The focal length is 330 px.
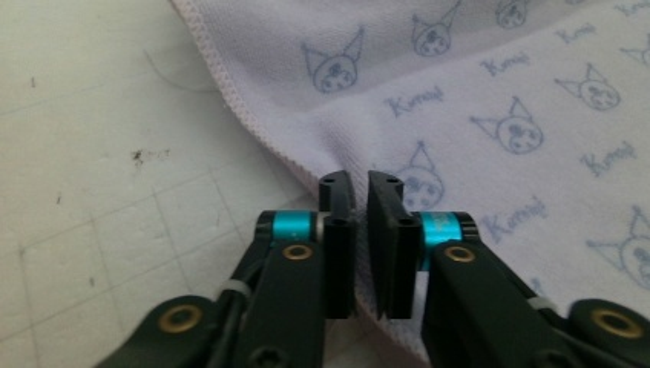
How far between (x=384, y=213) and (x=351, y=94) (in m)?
0.07

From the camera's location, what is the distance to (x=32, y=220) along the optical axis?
104mm

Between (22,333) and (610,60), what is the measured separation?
0.858 ft

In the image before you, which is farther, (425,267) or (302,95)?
(302,95)

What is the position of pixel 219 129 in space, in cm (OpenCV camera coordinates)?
(-4.0, -2.1, 12.6)

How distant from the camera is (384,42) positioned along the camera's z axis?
0.14m

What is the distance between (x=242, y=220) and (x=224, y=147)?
30 mm

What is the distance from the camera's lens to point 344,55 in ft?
0.43

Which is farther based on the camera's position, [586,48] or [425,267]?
[586,48]

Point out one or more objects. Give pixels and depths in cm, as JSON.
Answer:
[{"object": "printed towel", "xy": [489, 98], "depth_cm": 14.5}]

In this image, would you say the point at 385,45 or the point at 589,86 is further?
the point at 589,86

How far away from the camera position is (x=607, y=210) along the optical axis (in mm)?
114

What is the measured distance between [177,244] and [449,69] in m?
0.14

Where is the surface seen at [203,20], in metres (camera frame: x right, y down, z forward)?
(-0.039, -0.052, 0.106)

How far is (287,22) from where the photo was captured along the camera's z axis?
11.9 cm

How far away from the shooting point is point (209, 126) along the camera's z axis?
5.01 inches

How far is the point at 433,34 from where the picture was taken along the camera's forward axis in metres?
0.15

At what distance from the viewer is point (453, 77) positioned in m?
0.15
